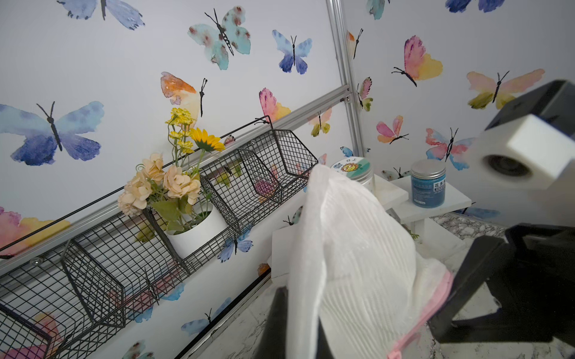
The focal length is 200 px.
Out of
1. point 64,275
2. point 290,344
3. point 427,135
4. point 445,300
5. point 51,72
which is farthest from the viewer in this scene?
point 427,135

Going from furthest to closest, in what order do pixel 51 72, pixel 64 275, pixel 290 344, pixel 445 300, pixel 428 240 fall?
pixel 428 240 → pixel 64 275 → pixel 51 72 → pixel 445 300 → pixel 290 344

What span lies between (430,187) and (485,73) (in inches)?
11.87

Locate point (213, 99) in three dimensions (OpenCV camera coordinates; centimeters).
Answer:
(-18.0, -18.6, 47.6)

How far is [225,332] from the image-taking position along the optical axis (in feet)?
1.736

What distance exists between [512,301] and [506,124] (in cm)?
11.8

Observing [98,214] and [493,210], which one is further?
[493,210]

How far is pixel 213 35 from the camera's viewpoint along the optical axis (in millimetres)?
452

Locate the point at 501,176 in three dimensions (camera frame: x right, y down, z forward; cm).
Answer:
(11.5, -0.3, 10.9)

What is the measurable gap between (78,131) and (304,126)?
1.708ft

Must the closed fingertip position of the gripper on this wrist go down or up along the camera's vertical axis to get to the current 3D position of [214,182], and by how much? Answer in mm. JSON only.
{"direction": "up", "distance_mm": 51}

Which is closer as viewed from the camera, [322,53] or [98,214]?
[98,214]

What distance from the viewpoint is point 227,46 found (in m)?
0.473

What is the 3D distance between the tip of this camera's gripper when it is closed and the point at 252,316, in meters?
0.542

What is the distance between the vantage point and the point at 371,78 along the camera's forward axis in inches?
26.19

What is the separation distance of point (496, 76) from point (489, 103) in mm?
59

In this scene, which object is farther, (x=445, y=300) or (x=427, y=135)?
(x=427, y=135)

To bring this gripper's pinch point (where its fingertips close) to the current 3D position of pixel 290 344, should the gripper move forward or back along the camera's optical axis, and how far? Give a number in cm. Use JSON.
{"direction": "back", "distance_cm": 3.2}

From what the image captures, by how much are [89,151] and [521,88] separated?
88.5cm

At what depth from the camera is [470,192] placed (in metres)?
0.607

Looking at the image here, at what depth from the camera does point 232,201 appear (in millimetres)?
536

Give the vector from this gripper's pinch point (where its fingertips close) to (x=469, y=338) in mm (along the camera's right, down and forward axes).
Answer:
(126, 52, 46)

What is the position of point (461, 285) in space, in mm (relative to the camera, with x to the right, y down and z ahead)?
(122, 68, 144)

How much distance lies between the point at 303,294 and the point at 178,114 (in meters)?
0.365

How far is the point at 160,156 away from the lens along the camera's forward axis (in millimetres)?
297

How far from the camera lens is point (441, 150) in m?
0.611

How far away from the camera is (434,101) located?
56.9cm
